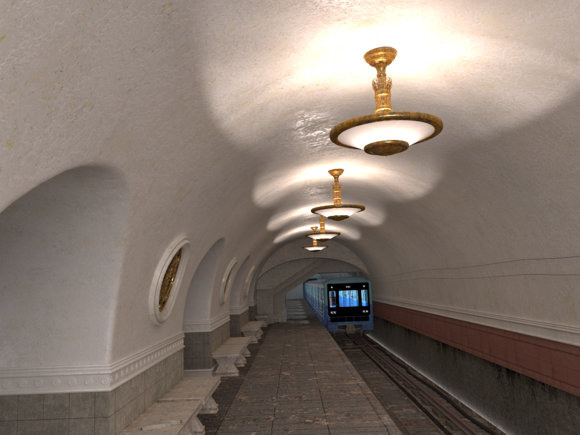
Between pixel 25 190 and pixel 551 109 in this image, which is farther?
pixel 551 109

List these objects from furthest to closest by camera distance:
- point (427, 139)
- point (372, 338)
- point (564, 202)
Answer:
1. point (372, 338)
2. point (564, 202)
3. point (427, 139)

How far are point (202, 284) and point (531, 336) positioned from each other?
6443mm

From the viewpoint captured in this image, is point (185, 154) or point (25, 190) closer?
point (25, 190)

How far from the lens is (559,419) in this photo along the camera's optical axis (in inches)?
292

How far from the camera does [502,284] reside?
29.0 feet

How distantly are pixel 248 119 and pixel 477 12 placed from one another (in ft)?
7.83

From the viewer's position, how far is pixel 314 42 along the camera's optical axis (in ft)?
13.7

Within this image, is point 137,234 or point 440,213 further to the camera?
point 440,213

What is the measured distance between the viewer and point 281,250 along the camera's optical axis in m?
23.6

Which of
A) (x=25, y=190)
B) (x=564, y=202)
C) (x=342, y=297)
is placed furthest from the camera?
(x=342, y=297)

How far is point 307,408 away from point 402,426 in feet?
12.4

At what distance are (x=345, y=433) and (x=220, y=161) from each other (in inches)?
150

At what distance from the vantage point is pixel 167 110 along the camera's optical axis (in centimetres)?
385

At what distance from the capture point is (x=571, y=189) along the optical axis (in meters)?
5.70

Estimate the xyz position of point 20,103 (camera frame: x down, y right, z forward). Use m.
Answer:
(-0.55, -1.31, 2.45)

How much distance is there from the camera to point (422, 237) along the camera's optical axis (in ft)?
39.9

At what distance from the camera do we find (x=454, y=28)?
413 cm

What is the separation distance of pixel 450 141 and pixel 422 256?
274 inches

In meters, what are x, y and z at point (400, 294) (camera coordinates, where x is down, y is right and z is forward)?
(2.70, 3.86, 17.52)

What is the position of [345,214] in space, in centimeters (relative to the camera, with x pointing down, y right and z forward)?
(-5, 101, 915)

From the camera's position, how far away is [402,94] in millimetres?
5629

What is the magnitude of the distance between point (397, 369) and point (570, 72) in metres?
12.8
